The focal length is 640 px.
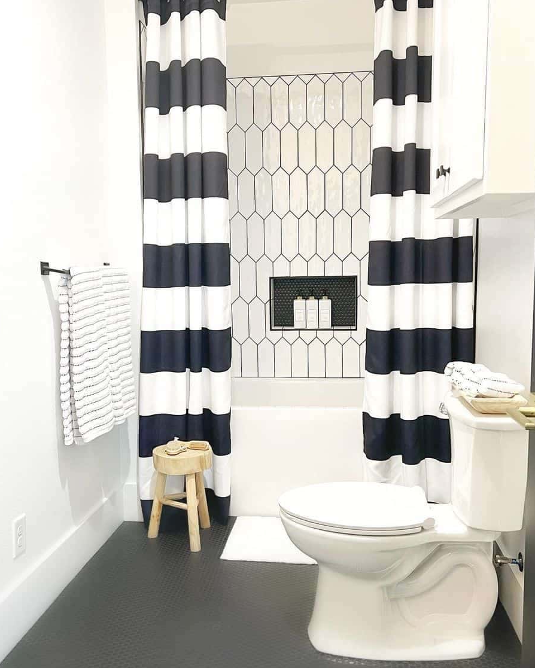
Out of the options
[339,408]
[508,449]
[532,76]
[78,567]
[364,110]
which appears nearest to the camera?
[532,76]

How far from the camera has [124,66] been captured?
110 inches

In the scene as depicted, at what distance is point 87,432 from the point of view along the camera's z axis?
2316 millimetres

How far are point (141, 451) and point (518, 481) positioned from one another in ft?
5.34

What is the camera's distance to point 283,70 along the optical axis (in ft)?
11.7

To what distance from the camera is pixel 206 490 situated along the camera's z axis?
9.83 ft

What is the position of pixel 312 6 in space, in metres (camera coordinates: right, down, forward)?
(0.24, -1.76, 3.45)

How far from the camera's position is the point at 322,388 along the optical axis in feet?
12.2

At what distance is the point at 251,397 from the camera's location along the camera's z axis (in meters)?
3.74

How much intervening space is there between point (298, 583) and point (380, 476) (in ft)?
2.06

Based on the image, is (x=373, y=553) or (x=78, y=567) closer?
(x=373, y=553)

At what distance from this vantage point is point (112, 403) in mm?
2512

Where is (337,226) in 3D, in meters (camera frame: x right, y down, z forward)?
(0.40, -0.61, 3.66)

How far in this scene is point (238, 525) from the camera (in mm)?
2902

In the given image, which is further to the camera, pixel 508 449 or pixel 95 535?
pixel 95 535

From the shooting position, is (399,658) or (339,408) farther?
(339,408)

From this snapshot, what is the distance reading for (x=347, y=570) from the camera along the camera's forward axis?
6.35ft

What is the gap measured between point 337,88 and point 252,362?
1614 mm

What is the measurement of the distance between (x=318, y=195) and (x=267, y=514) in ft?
5.82

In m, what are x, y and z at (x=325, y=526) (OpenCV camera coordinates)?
(0.17, 0.57, 1.89)

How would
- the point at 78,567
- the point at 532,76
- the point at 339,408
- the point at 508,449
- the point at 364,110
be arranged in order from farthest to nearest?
the point at 364,110, the point at 339,408, the point at 78,567, the point at 508,449, the point at 532,76

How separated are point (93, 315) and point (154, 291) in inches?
19.2

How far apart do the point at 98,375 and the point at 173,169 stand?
0.98m
